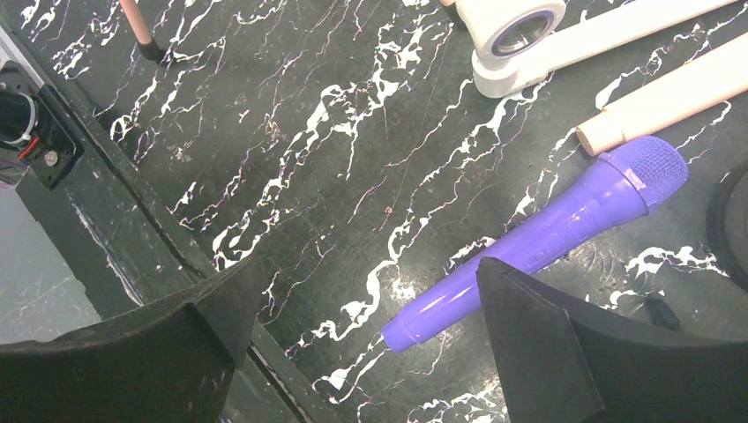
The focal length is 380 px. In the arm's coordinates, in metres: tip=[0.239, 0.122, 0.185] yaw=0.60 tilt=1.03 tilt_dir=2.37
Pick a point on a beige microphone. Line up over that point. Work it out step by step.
Beige microphone: pixel (710, 79)
Where the gripper would land: (437, 263)
Gap right in the picture ~ 0.184 m
Gap up in the picture ~ 0.114 m
Picture right, in the arm's axes = (cos(yaw), sin(yaw)) = (cos(0.60), sin(0.60)) = (0.825, 0.565)
Picture up, in the arm's axes = (-sin(yaw), cos(yaw)) = (-0.565, 0.825)
Move = gap right * picture right + gap up * picture up = 0.184 * (0.825, 0.565) + 0.114 * (-0.565, 0.825) = (0.087, 0.198) m
Target = tip + move = (0.239, 0.122) + (0.087, 0.198) = (0.326, 0.320) m
Length of the move = sqrt(0.087**2 + 0.198**2) = 0.216 m
Lined up before moving (within 0.02 m)? 0.216 >= 0.02, so no
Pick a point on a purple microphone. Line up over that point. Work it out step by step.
Purple microphone: pixel (637, 174)
Where the gripper would land: (437, 263)
Gap right in the picture ~ 0.133 m
Gap up in the picture ~ 0.052 m
Picture right, in the arm's axes = (cos(yaw), sin(yaw)) = (cos(0.60), sin(0.60)) = (0.825, 0.565)
Picture up, in the arm's axes = (-sin(yaw), cos(yaw)) = (-0.565, 0.825)
Move = gap right * picture right + gap up * picture up = 0.133 * (0.825, 0.565) + 0.052 * (-0.565, 0.825) = (0.080, 0.118) m
Target = tip + move = (0.239, 0.122) + (0.080, 0.118) = (0.319, 0.240) m
Length of the move = sqrt(0.080**2 + 0.118**2) = 0.143 m
Lined up before moving (within 0.02 m)? 0.143 >= 0.02, so no
